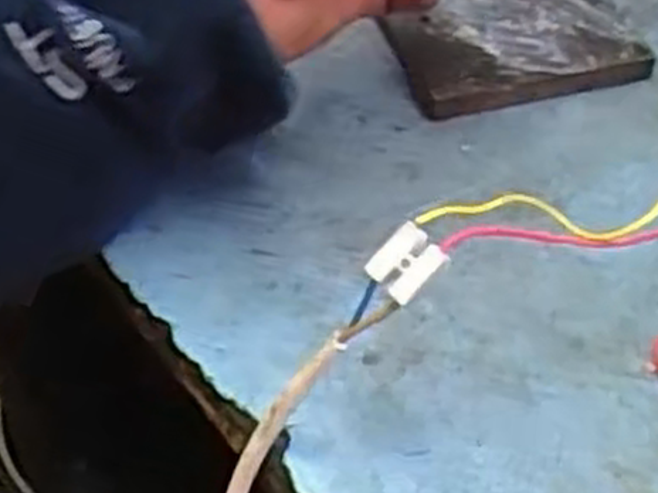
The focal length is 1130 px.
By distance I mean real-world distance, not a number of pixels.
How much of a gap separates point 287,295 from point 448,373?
6.4 cm

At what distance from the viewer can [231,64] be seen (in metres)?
0.369

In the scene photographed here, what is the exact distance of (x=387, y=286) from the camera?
33.6cm

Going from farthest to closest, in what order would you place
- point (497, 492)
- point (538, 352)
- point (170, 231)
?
point (170, 231)
point (538, 352)
point (497, 492)

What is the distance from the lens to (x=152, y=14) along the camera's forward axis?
35.6cm

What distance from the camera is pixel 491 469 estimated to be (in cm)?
35.2

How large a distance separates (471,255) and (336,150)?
77 mm

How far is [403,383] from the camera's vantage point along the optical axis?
0.377m

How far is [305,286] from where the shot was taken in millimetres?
405

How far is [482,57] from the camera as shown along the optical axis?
0.482m

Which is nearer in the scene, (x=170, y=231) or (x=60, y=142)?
(x=60, y=142)

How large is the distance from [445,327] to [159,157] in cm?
11.5

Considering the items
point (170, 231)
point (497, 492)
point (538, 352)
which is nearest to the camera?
point (497, 492)

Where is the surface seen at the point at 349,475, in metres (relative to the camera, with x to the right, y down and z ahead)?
(0.007, 0.070, 0.352)

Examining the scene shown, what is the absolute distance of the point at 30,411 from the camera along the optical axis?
1.246 metres

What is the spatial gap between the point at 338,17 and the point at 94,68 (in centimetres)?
12.1

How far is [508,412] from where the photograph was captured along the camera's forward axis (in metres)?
0.367

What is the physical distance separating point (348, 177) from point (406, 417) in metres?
0.115

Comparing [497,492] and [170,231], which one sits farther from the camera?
[170,231]

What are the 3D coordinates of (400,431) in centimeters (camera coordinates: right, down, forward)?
(2.3, 5.9, 36.5)

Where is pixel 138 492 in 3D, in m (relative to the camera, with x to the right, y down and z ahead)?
(-0.200, 0.260, 1.249)

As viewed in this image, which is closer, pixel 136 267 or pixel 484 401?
pixel 484 401

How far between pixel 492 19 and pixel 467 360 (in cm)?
18.4
